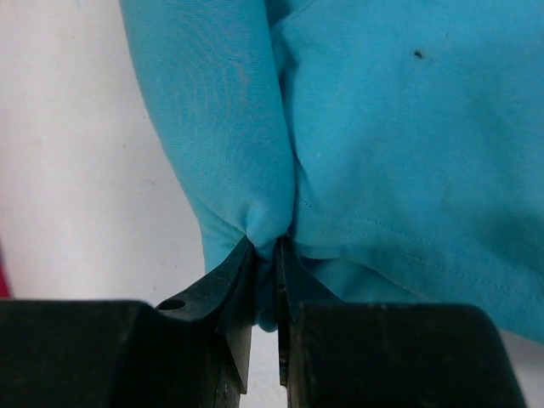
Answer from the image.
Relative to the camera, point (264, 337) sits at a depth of 18 centimeters.
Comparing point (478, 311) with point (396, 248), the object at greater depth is point (396, 248).
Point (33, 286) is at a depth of 34 centimeters.
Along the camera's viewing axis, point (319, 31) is 11 centimeters out.
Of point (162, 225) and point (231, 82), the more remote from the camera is point (162, 225).
